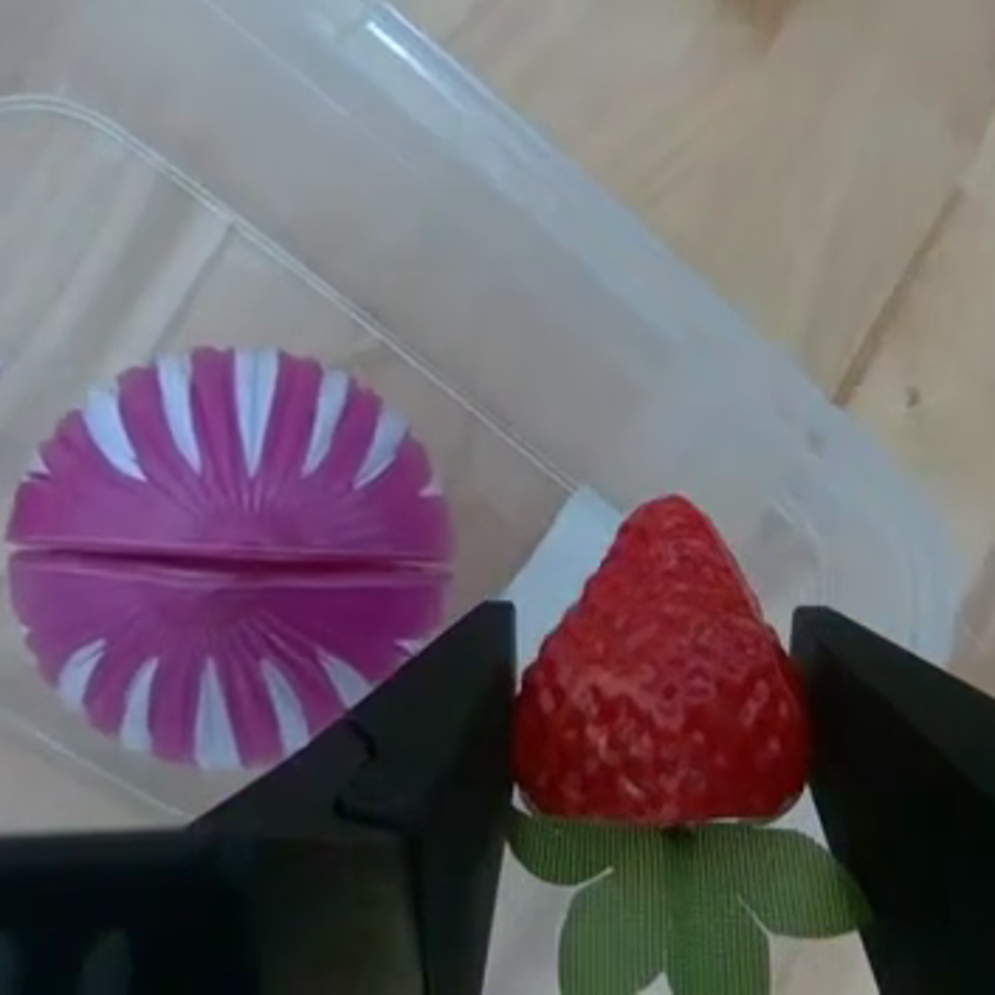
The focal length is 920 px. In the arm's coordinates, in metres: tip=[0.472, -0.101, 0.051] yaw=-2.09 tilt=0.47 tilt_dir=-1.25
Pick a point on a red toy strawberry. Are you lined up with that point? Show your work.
Red toy strawberry: pixel (660, 672)
Spot straight below the gripper: (669, 655)
Offset right in the image ≈ -0.010 m
Offset up in the image ≈ 0.003 m
Image right, in the arm's axes = (cos(yaw), sin(yaw)) = (cos(-2.09), sin(-2.09)) = (-0.496, -0.868)
Image up, in the arm's axes = (-sin(yaw), cos(yaw)) = (0.868, -0.496)
Move = offset right · image right + offset up · image up = -0.010 · (-0.496, -0.868) + 0.003 · (0.868, -0.496) = (0.008, 0.007) m
New position = tip + move = (0.472, -0.101) + (0.008, 0.007) = (0.480, -0.094) m
Distance to move = √(0.008² + 0.007²) = 0.011 m
Lined up (within 0.02 m)? 0.011 < 0.02, so yes
